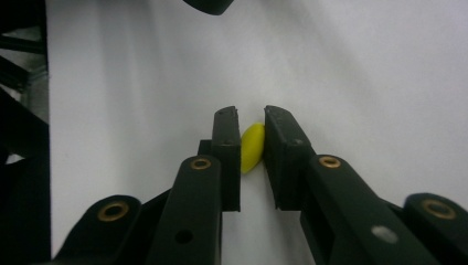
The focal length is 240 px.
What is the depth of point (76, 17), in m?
0.170
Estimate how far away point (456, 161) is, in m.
0.093
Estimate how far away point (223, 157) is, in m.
0.074
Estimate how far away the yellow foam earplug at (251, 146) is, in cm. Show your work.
Physical size ~ 2.0 cm
Edge pixels: (250, 169), (254, 123)
Size in the image = sqrt((254 - 250)**2 + (169 - 123)**2) = 46 px
Depth = focal length * physical size / size in the image = 240 * 2.0 / 46 = 10.4 cm
